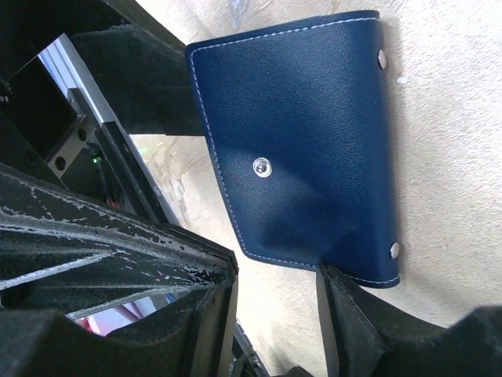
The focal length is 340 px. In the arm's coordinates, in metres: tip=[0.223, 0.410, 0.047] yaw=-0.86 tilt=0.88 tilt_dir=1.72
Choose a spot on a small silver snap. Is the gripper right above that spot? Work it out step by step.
Small silver snap: pixel (260, 164)
Where the gripper would land: (300, 263)
Error right in the picture ≈ -0.014 m
Error up in the picture ≈ 0.046 m
Picture right, in the arm's axes = (cos(yaw), sin(yaw)) = (cos(-0.86), sin(-0.86)) = (0.652, -0.758)
Picture up, in the arm's axes = (-sin(yaw), cos(yaw)) = (0.758, 0.652)
Move = error right · picture right + error up · picture up = -0.014 · (0.652, -0.758) + 0.046 · (0.758, 0.652) = (0.026, 0.041) m
Target = tip + move = (0.223, 0.410) + (0.026, 0.041) = (0.249, 0.451) m
Distance to move = √(0.026² + 0.041²) = 0.049 m
Lined up (within 0.02 m)? 0.049 ≥ 0.02, so no
